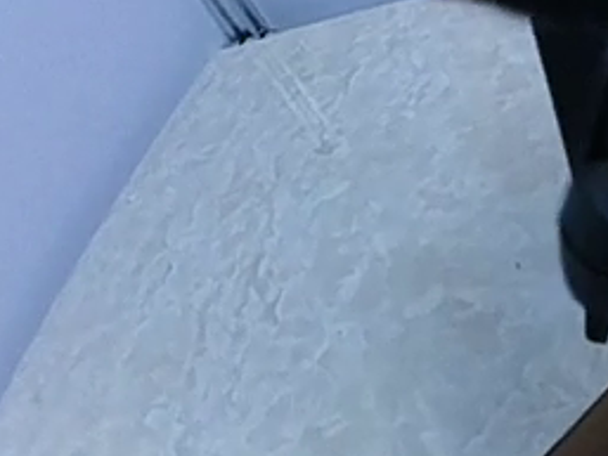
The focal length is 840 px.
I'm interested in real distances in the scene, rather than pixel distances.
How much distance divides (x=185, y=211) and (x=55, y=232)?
0.143m

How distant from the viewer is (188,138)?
0.734 meters

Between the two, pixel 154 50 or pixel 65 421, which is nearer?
pixel 65 421

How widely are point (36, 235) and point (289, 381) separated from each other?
34.1cm

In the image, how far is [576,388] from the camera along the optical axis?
34.3 centimetres

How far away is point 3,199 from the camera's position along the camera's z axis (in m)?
0.677

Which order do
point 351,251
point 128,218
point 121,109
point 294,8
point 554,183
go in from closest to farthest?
point 554,183 < point 351,251 < point 128,218 < point 121,109 < point 294,8

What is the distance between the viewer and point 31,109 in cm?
70.2

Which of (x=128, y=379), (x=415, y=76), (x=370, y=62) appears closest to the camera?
(x=128, y=379)

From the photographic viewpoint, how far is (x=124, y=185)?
2.531ft

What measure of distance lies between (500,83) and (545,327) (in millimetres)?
206

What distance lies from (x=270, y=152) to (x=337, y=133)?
62mm

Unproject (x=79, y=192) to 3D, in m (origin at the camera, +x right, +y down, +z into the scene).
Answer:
(-0.202, -0.033, 0.734)

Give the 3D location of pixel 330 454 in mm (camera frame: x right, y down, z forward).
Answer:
(11, 111, 400)

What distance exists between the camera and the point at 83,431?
0.537 meters

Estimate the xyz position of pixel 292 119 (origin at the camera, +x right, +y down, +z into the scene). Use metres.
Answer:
(-0.010, -0.084, 0.645)

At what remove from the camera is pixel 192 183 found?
0.669 meters

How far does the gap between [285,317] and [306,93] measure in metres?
0.234

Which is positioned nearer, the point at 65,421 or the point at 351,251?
the point at 351,251

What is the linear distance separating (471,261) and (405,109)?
0.544 ft

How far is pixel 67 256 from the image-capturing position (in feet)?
2.358

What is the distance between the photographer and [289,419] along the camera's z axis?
0.433 m

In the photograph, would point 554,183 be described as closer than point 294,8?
Yes
